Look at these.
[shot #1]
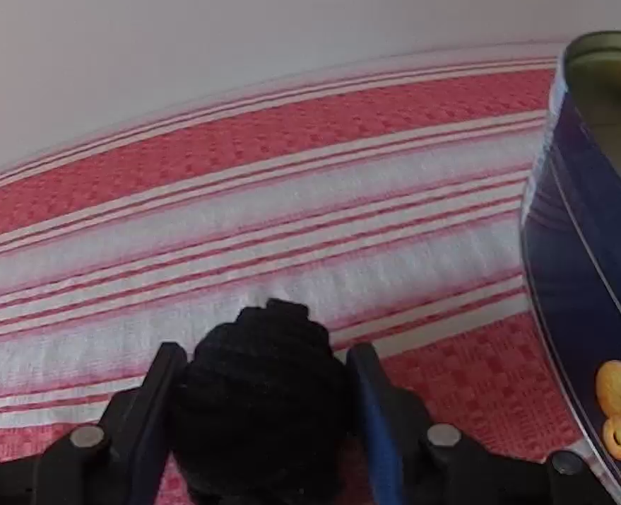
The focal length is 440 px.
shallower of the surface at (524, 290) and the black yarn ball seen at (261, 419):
the black yarn ball seen at (261, 419)
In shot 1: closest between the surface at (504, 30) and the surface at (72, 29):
the surface at (72, 29)
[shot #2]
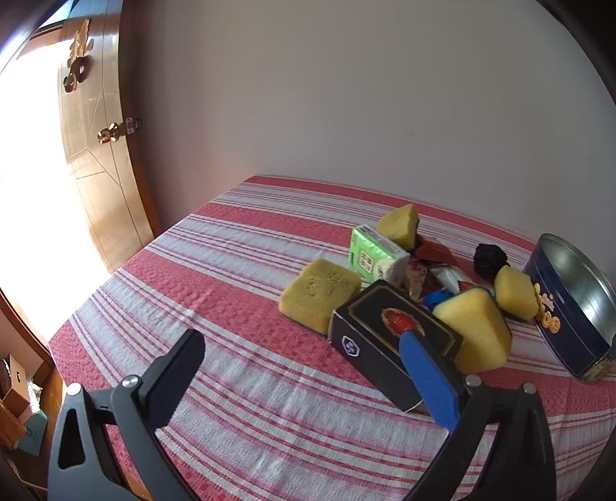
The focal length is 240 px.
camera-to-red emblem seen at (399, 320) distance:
148 millimetres
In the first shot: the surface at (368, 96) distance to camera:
247 millimetres
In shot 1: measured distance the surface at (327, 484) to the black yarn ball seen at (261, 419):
24 millimetres
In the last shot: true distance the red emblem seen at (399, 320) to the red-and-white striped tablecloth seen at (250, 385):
119 millimetres
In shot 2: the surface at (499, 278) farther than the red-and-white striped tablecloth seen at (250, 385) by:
49 millimetres
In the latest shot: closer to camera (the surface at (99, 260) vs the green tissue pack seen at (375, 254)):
the green tissue pack seen at (375, 254)
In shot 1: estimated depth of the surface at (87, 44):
211 millimetres
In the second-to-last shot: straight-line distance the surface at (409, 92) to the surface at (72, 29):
204 millimetres
